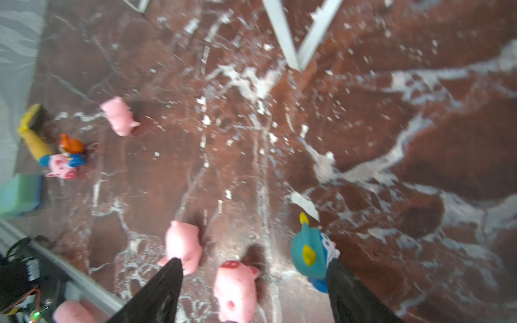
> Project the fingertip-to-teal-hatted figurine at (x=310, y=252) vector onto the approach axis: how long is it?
1.3 cm
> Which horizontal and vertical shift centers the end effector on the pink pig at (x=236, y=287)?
1.1 cm to the left and 5.6 cm down
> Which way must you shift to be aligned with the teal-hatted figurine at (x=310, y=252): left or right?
right
